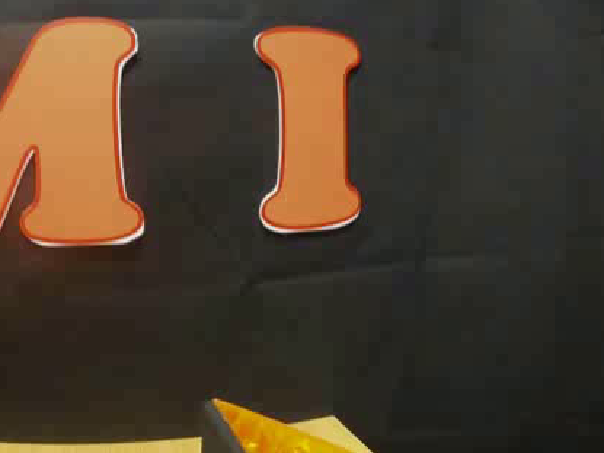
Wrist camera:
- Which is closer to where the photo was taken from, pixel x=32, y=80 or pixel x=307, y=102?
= pixel x=32, y=80
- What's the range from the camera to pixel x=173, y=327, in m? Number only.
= 0.599
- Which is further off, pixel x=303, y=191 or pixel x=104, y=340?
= pixel x=303, y=191
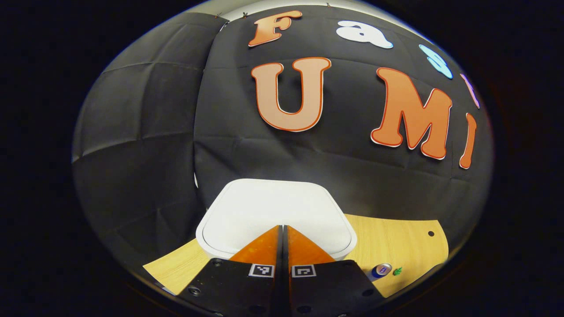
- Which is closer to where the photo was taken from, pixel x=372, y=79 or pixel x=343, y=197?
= pixel x=372, y=79
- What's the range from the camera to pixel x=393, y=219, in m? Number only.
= 0.484
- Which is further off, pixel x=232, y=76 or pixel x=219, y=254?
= pixel x=232, y=76
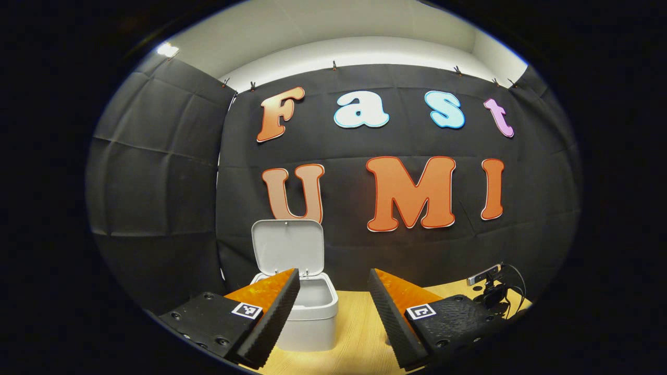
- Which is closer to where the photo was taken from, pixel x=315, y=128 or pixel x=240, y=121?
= pixel x=315, y=128
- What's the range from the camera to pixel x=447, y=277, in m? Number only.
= 0.559
